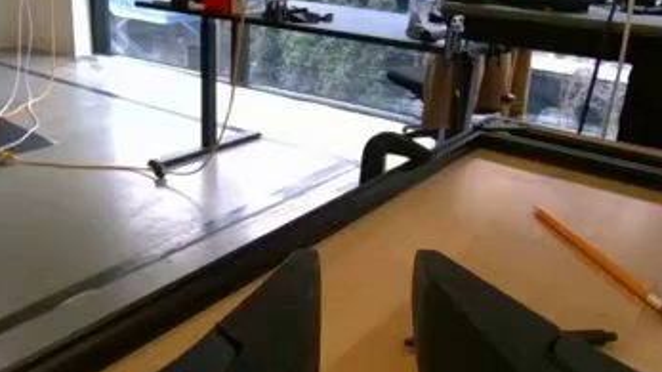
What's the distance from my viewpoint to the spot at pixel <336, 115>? 4.15 m.
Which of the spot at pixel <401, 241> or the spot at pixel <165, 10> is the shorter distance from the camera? The spot at pixel <401, 241>.
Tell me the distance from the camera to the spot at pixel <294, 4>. 2.63 m.
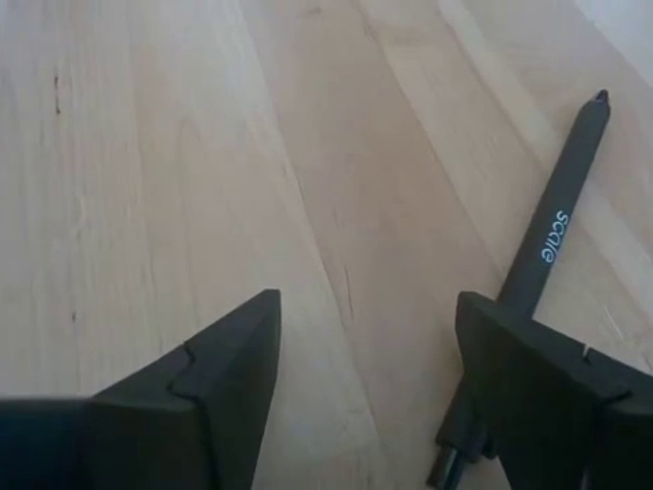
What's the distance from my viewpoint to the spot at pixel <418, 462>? 0.10 m.
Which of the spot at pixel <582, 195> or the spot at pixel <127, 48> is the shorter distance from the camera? The spot at pixel <582, 195>.
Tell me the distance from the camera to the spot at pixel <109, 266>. 0.13 m.
